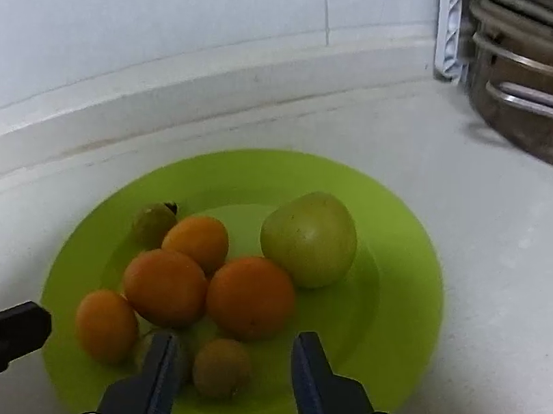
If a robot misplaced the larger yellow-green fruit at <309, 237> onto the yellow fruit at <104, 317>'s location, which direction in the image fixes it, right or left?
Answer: Right.
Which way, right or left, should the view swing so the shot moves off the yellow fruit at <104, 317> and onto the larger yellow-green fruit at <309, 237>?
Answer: Right.
